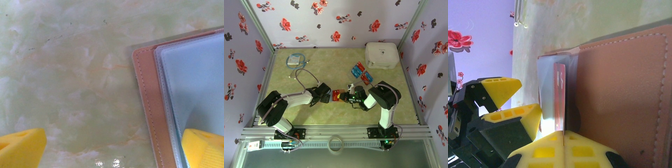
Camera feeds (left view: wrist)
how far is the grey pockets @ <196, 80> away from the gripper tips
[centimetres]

~6.7 cm

